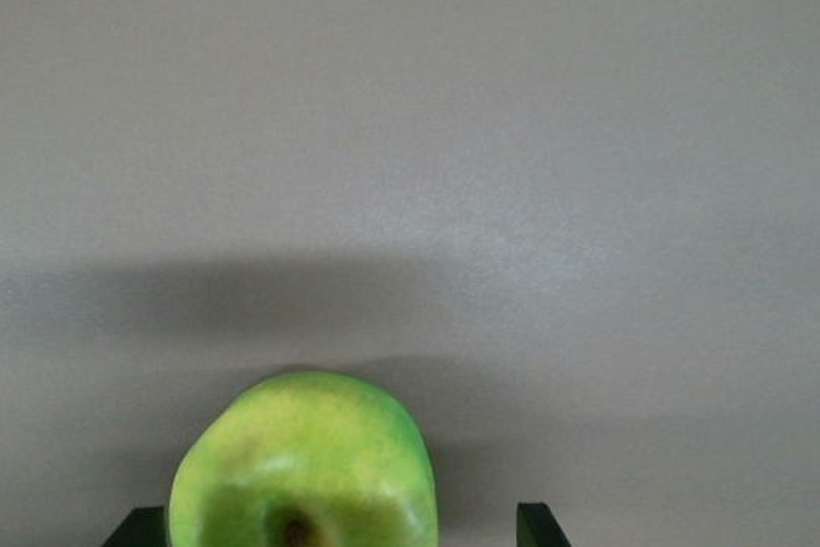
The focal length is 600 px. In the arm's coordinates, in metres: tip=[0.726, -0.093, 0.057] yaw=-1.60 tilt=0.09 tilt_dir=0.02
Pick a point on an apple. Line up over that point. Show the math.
Apple: at (304, 467)
Spot straight below the gripper: (342, 516)
Error right in the image ≈ -0.009 m
Error up in the image ≈ 0.014 m
Image right, in the arm's axes = (cos(yaw), sin(yaw)) = (cos(-1.60), sin(-1.60)) = (-0.029, -1.000)
Image up, in the arm's axes = (-sin(yaw), cos(yaw)) = (1.000, -0.029)
Move = error right · image right + error up · image up = -0.009 · (-0.029, -1.000) + 0.014 · (1.000, -0.029) = (0.014, 0.009) m
Target = tip + move = (0.726, -0.093) + (0.014, 0.009) = (0.740, -0.084) m
Distance to move = √(0.014² + 0.009²) = 0.017 m
Already lined up (within 0.02 m)? 0.017 < 0.02, so yes
